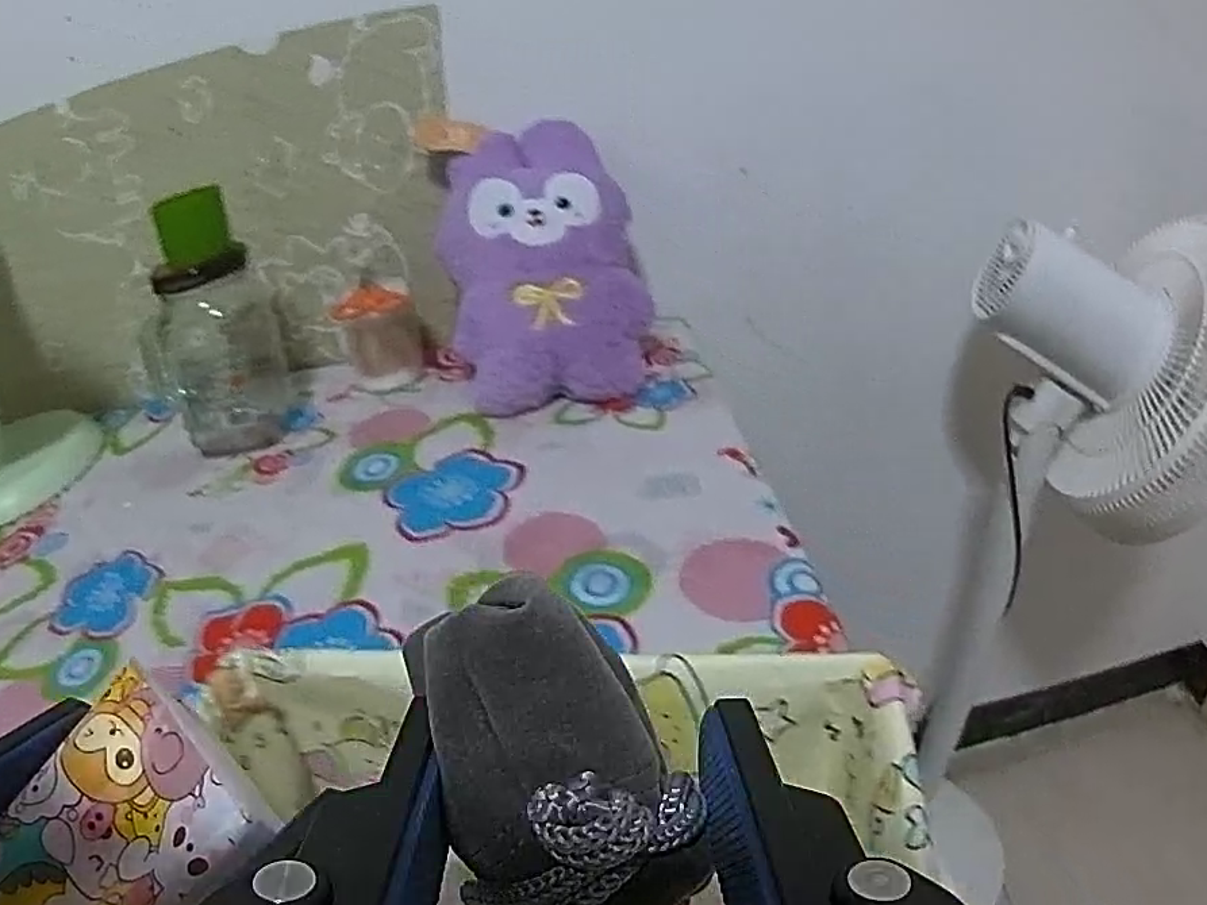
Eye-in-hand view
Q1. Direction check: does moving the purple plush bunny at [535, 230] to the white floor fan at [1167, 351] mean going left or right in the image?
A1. right

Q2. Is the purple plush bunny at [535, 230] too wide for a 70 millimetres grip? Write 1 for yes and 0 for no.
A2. 1

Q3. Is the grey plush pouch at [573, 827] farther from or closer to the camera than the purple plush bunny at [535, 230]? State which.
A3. closer

